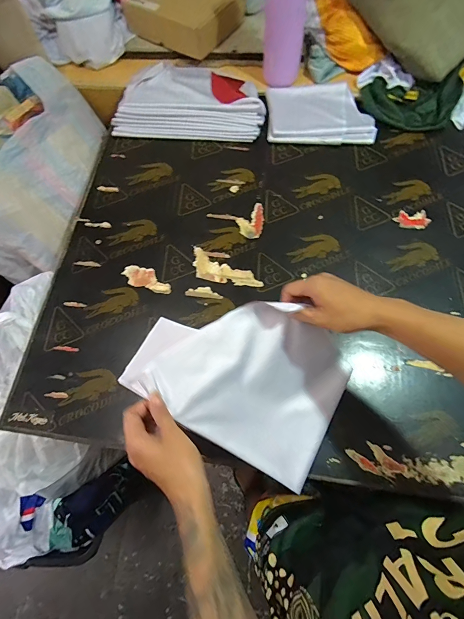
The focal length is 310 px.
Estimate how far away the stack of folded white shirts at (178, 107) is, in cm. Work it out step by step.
Edges: (119, 102), (265, 108)
Real size ≈ 37.1 cm
Size in pixels = √((265 − 119)² + (108 − 102)²) = 146 px
Distance from the camera = focal length × real size ÷ size in pixels = 310 × 37.1 ÷ 146 = 78.8 cm
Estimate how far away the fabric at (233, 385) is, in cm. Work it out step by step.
Edges: (160, 318), (331, 420)
Real size ≈ 30.0 cm
Size in pixels = √((331 − 160)² + (420 − 318)²) = 199 px
Distance from the camera = focal length × real size ÷ size in pixels = 310 × 30.0 ÷ 199 = 46.7 cm
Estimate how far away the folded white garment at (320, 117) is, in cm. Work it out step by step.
Edges: (267, 123), (375, 121)
Real size ≈ 26.9 cm
Size in pixels = √((375 − 267)² + (123 − 121)²) = 108 px
Distance from the camera = focal length × real size ÷ size in pixels = 310 × 26.9 ÷ 108 = 77.2 cm
